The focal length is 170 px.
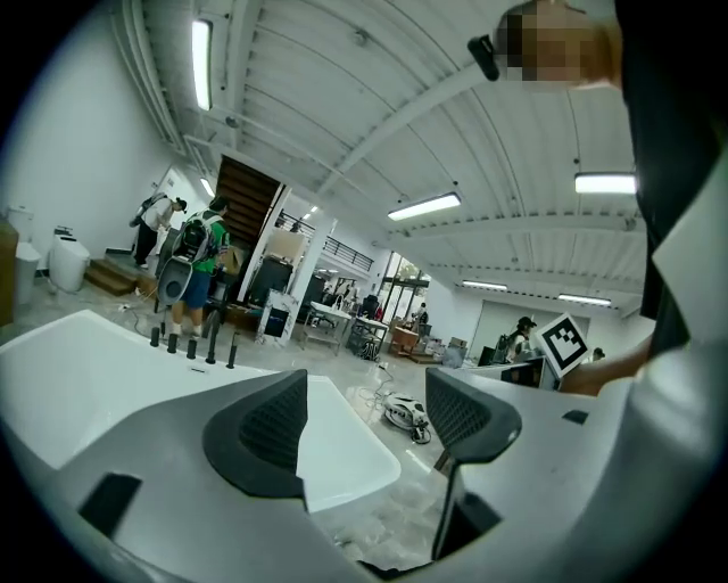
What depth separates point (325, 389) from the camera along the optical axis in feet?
2.89

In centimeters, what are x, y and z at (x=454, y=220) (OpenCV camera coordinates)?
(143.1, -115.1, 257.4)

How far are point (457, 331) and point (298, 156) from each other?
5.74 metres

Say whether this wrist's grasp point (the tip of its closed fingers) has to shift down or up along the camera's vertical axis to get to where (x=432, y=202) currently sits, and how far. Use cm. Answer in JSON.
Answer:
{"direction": "up", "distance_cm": 113.8}

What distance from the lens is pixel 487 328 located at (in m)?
4.50

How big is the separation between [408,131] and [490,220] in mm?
1712

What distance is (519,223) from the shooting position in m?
1.80

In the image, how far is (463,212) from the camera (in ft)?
7.51

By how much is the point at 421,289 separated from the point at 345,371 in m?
3.52

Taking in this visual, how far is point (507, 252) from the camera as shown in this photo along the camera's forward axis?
8.817 ft

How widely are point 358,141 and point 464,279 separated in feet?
13.22

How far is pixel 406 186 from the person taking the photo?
7.375 ft

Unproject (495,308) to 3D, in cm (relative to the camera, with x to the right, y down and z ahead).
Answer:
(379.7, 56.2, 444.4)

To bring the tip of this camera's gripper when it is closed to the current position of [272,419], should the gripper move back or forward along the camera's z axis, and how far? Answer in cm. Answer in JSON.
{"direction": "back", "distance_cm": 5.5}

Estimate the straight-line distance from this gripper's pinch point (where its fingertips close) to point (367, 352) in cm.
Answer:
356.8

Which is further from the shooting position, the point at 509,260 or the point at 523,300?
the point at 523,300

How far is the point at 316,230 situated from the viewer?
3.01 m

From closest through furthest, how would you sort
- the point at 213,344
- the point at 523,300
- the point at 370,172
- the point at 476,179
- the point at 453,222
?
1. the point at 213,344
2. the point at 476,179
3. the point at 370,172
4. the point at 453,222
5. the point at 523,300

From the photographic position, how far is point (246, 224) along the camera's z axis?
11.582 feet

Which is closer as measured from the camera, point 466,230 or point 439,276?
point 466,230

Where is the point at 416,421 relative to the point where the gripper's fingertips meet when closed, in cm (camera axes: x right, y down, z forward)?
(45.5, 121.9, 126.2)

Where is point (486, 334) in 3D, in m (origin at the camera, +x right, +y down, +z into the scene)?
(3.538, 1.353, 4.485)

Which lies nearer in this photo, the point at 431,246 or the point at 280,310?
the point at 280,310

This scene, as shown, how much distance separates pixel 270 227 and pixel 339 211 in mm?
1368

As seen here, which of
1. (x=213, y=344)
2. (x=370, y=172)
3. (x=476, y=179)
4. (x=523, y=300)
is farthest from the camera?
(x=523, y=300)

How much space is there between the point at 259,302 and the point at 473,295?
18.185ft

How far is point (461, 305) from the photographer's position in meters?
4.96
